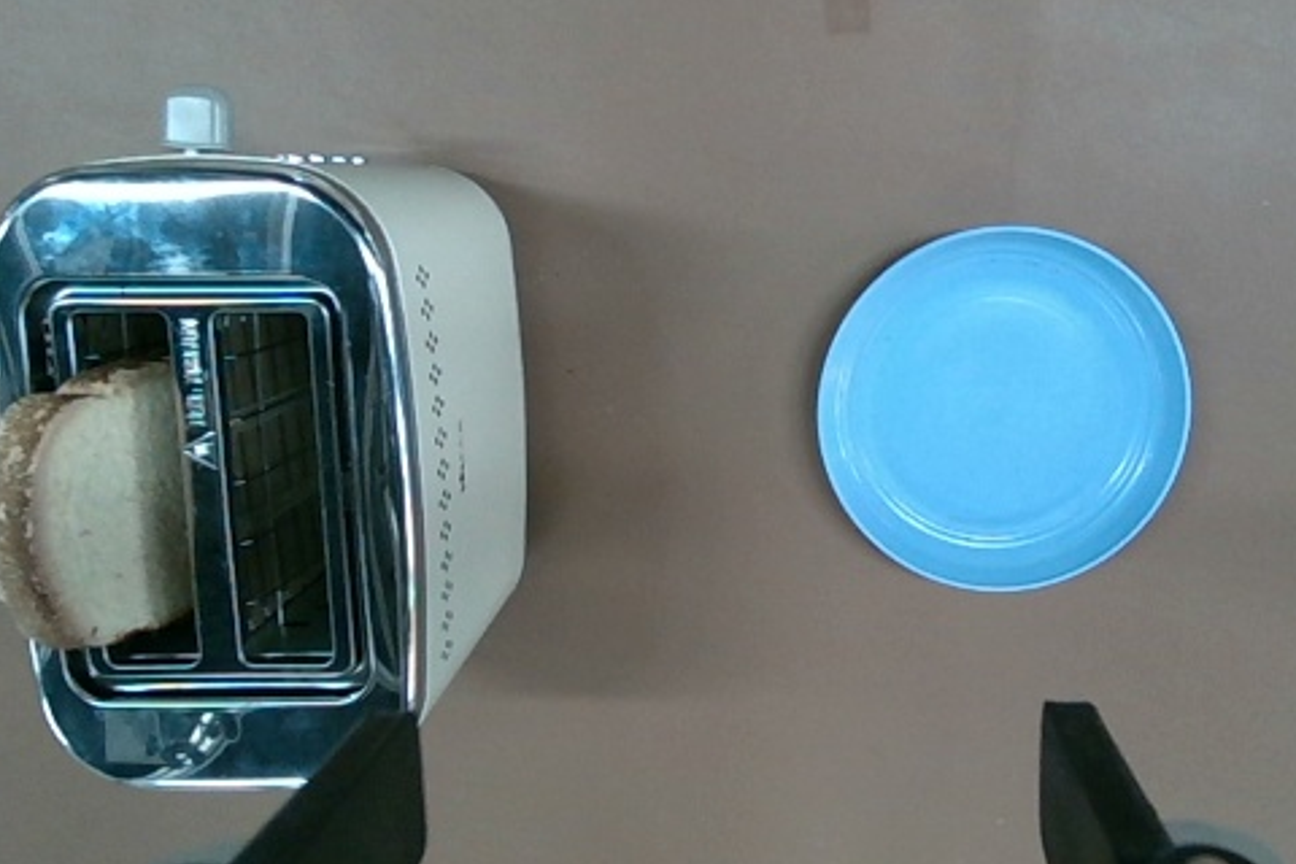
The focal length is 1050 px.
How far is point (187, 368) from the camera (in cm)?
38.4
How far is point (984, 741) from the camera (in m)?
0.606
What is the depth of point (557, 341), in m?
0.568
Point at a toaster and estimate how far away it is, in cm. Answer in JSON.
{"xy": [325, 298], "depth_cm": 38.0}
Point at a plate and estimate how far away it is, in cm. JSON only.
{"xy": [1003, 419], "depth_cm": 57.0}
